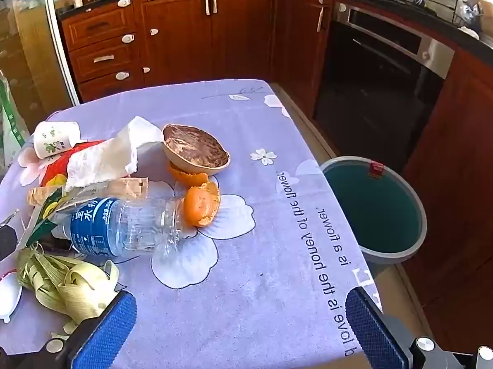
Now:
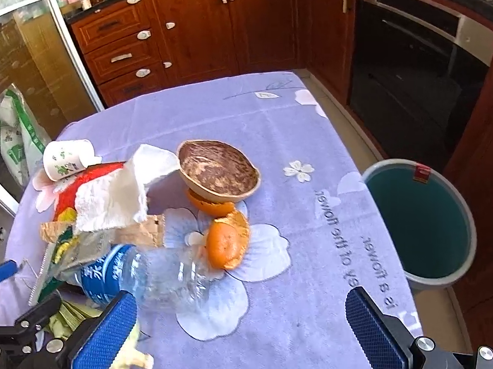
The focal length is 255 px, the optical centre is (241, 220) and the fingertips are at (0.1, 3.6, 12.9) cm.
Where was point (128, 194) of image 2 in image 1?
[120, 156]
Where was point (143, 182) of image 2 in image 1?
[135, 145]
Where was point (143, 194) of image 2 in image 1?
[135, 152]
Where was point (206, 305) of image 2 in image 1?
[179, 257]
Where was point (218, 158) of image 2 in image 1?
[195, 142]
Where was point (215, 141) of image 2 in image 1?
[193, 127]
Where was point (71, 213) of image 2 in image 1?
[60, 178]
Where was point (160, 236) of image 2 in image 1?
[143, 195]
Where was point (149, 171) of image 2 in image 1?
[140, 137]
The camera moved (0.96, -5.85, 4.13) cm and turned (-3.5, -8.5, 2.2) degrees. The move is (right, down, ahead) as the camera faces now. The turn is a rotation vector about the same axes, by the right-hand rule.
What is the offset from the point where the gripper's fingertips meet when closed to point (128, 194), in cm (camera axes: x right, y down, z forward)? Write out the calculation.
Same point in image 1: (120, 156)
Lens distortion: too large to triangulate
Estimated depth ≈ 22.9 cm
Right of the camera ≈ -10.9 cm
Down from the camera ≈ -2.6 cm
From the fingertips = (right, down, depth) - fingertips = (-10.9, -2.6, 22.9) - (0.1, 3.6, 12.9) = (-11.0, -6.2, 10.0) cm
Between the fingers? no
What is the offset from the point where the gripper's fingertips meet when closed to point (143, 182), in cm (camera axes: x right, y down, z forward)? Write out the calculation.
Same point in image 1: (135, 145)
Lens distortion: too large to triangulate
Estimated depth ≈ 21.6 cm
Right of the camera ≈ -8.8 cm
Down from the camera ≈ -3.4 cm
From the fingertips = (right, down, depth) - fingertips = (-8.8, -3.4, 21.6) - (0.1, 3.6, 12.9) = (-8.9, -7.0, 8.7) cm
Between the fingers? no
